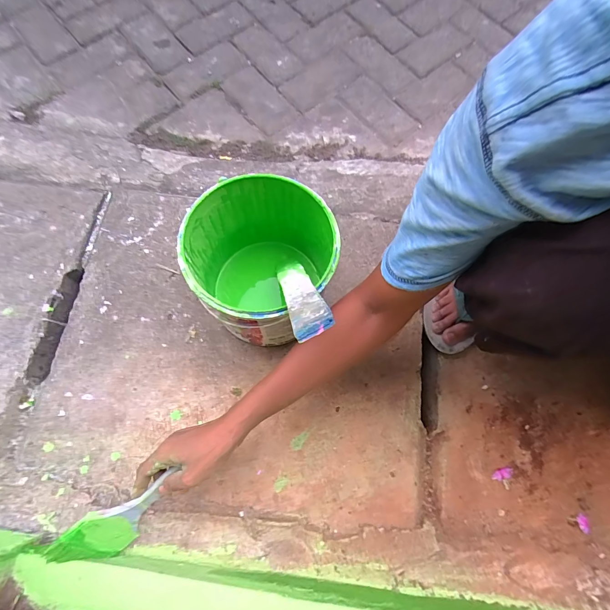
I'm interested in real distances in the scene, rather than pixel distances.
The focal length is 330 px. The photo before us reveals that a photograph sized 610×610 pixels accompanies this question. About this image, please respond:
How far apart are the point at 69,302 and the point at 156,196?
24.2 cm

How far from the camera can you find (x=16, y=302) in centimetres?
54.4

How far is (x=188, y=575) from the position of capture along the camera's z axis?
39.5 centimetres

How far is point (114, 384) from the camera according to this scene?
1.661ft

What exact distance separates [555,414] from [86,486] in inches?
27.86

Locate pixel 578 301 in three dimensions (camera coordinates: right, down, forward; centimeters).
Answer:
(16.5, -0.2, 20.0)

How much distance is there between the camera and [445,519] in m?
0.475

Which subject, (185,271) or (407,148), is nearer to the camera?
(185,271)

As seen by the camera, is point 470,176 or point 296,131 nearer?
point 470,176

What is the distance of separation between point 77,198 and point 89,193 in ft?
0.077

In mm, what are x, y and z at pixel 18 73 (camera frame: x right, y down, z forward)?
(-763, -618, 882)

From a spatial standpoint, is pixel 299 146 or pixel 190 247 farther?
pixel 299 146

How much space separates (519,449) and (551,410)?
8.5 centimetres

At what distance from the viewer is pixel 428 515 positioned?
0.476 metres

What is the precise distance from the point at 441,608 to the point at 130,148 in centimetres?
96.3

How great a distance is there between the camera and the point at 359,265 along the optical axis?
588 mm

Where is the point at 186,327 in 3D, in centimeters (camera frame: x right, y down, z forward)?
(-19.3, 3.7, 53.8)

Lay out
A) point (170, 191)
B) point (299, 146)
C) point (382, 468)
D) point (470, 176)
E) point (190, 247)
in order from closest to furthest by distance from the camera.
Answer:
point (470, 176)
point (190, 247)
point (382, 468)
point (170, 191)
point (299, 146)

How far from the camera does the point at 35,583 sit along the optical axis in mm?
384

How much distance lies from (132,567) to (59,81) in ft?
3.648

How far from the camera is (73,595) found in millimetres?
381

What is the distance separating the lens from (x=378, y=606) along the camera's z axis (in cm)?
38.8

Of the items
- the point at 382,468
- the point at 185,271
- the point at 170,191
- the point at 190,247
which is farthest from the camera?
the point at 170,191
